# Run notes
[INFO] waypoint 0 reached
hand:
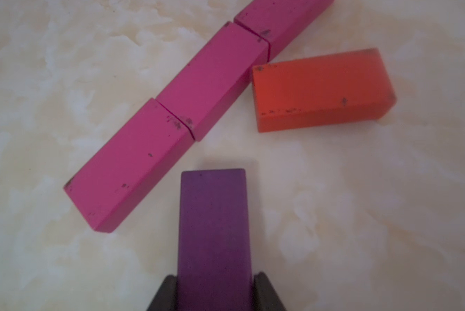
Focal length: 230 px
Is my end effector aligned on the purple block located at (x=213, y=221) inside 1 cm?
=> No
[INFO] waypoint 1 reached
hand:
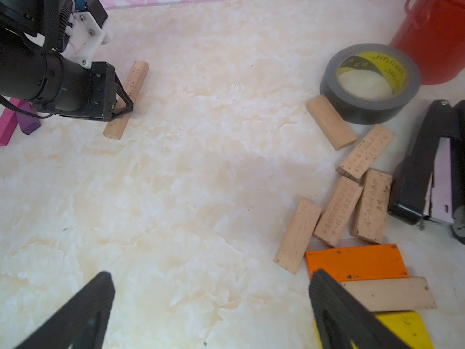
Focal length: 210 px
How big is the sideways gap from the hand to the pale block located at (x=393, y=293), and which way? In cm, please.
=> Right by 17.6 cm
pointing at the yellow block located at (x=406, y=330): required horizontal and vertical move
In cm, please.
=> Right by 17.6 cm / down by 12.3 cm
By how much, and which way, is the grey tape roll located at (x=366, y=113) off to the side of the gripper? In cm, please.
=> Right by 20.1 cm
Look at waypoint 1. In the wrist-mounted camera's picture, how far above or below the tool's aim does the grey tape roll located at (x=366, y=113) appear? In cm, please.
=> Up by 1.7 cm
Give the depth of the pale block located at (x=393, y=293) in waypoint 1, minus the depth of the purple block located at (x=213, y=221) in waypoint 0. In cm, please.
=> 10.8 cm
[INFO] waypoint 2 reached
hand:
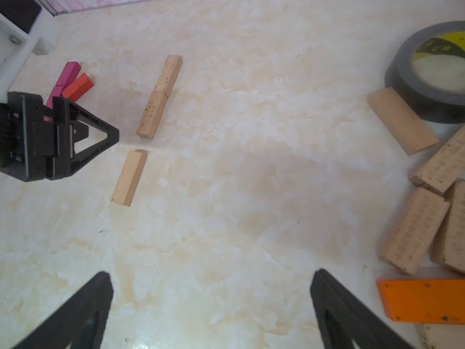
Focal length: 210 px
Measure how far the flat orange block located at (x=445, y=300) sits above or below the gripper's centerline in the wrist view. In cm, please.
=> Down by 8.7 cm
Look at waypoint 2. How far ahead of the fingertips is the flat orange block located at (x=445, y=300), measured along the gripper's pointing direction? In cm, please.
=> Approx. 4.9 cm
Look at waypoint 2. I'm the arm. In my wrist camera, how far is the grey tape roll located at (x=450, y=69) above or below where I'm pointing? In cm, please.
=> Up by 6.6 cm
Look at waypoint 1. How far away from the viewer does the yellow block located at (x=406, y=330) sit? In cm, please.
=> Approx. 19.0 cm
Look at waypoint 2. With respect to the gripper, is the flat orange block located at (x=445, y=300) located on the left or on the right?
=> Right
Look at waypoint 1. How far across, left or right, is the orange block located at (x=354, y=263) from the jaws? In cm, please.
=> Right by 15.1 cm
